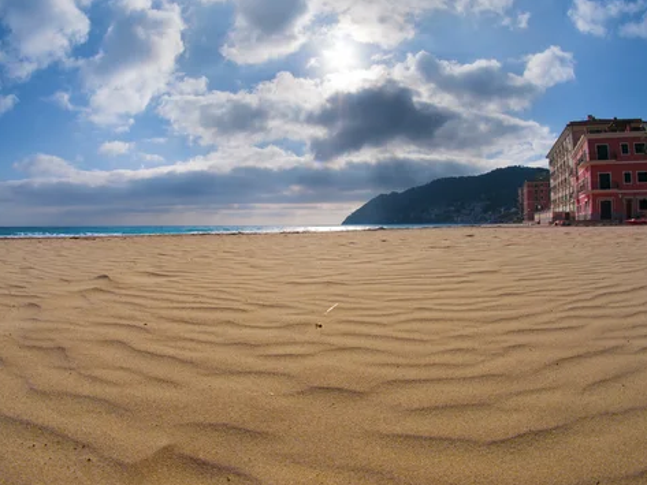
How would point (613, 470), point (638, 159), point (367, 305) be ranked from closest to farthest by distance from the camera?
point (613, 470)
point (367, 305)
point (638, 159)

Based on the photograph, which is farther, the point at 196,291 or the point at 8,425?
the point at 196,291

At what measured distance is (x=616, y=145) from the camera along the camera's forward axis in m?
39.8

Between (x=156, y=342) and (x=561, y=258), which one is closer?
(x=156, y=342)

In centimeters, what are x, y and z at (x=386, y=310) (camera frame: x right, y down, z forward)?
(50, 54, 322)

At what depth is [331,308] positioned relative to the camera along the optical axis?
3342mm

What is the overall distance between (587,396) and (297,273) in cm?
357

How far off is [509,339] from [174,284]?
3353mm

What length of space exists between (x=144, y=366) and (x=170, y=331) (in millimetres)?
595

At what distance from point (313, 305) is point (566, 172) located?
57.9m

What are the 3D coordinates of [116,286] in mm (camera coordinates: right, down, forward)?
(-2096, 448, 4424)

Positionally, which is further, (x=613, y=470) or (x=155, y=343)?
(x=155, y=343)

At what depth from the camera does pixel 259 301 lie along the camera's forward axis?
3.63m

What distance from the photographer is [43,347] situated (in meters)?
2.63

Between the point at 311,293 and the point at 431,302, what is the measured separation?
3.71ft

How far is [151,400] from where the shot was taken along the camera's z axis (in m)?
1.93

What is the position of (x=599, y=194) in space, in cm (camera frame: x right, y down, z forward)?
(2821, -485, 4019)

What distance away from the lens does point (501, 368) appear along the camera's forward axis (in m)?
2.12

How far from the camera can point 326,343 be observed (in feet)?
8.39

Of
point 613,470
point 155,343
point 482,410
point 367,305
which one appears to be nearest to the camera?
point 613,470

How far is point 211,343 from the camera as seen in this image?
2628 millimetres

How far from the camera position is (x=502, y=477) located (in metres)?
1.35

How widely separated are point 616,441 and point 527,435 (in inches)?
12.6
